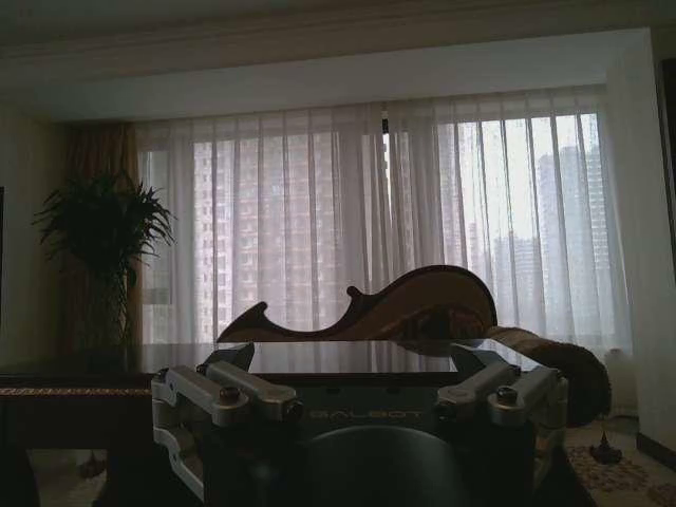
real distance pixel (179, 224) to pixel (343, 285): 1.38 m.
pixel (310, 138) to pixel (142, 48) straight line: 1.25 m.
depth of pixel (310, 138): 3.15 m.
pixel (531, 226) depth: 2.92 m.
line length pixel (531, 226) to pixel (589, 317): 0.73 m.
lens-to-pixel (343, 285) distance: 3.01 m.
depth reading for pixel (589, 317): 2.82 m.
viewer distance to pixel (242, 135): 3.21 m.
